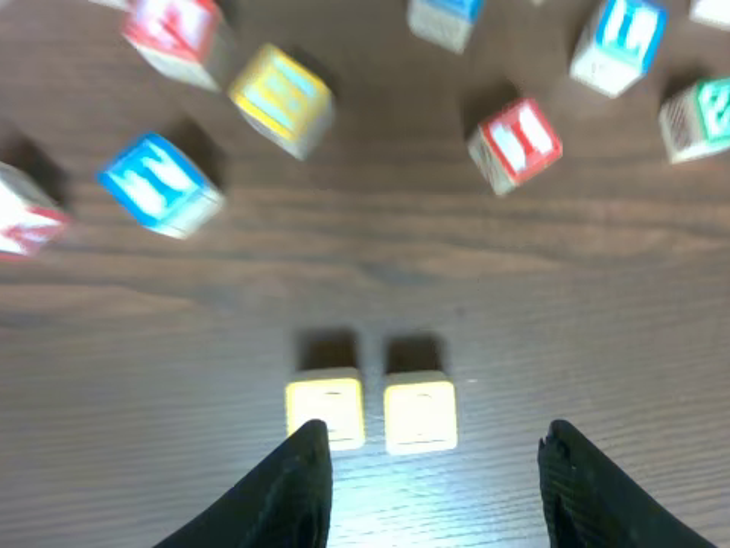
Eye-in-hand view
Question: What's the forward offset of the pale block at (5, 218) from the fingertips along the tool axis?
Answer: 11.5 centimetres in the pointing direction.

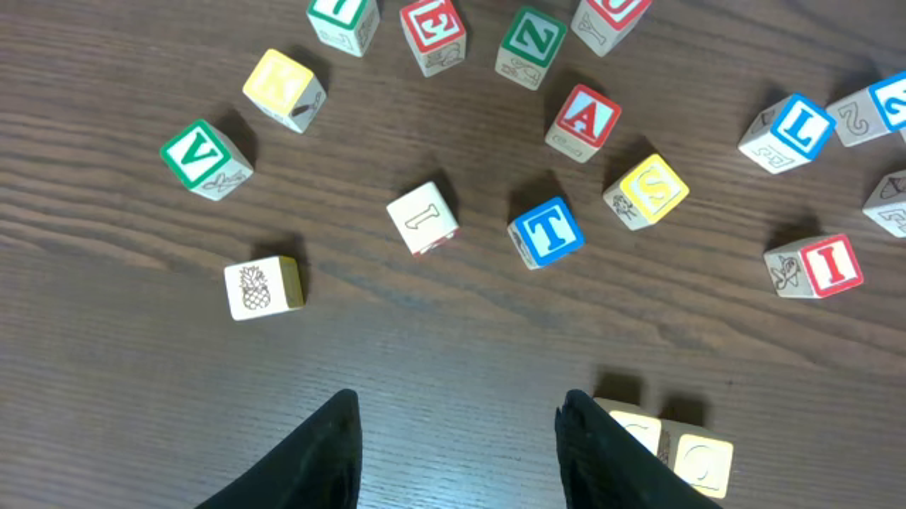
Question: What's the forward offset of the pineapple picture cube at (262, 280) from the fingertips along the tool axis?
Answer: 14.5 centimetres in the pointing direction.

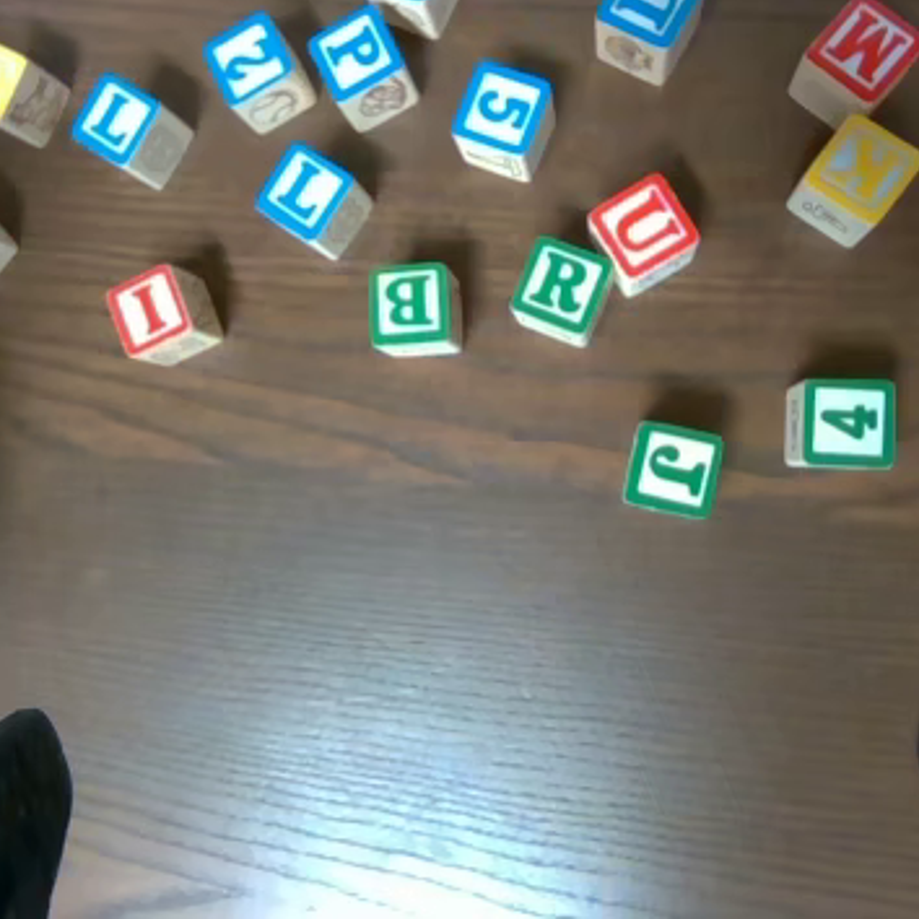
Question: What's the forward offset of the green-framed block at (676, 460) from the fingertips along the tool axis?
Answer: 19.8 centimetres in the pointing direction.

